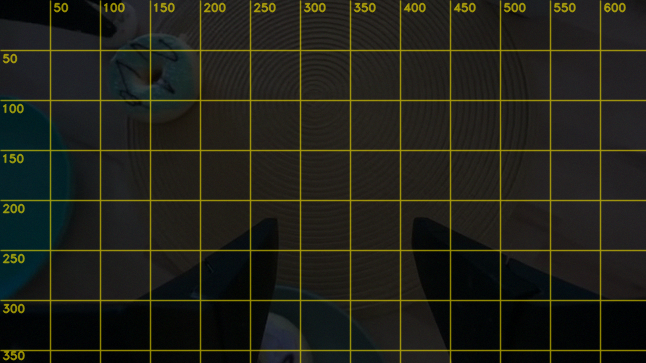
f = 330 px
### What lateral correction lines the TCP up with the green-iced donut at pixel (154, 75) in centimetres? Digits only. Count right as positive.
-16.0

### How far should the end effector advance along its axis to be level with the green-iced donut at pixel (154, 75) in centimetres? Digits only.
21.2

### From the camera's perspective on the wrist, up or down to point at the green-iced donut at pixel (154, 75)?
up

